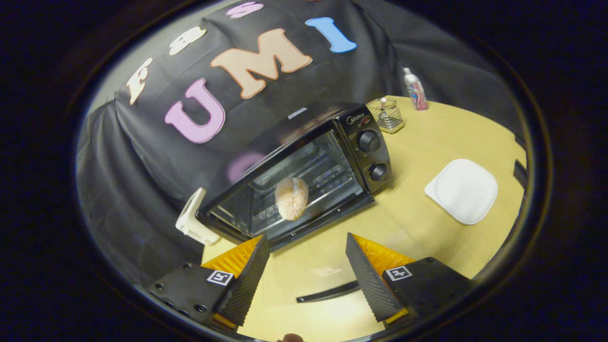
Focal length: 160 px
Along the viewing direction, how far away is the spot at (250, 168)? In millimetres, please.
197 mm
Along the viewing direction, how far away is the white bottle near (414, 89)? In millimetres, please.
380 mm
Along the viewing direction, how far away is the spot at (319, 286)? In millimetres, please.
201 mm
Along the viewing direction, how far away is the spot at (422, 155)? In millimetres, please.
303 mm
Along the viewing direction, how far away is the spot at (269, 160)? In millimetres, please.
189 mm
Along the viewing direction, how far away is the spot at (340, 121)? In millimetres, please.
182 mm
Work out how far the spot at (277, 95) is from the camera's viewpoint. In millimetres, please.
564 mm
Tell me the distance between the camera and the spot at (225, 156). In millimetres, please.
678 mm
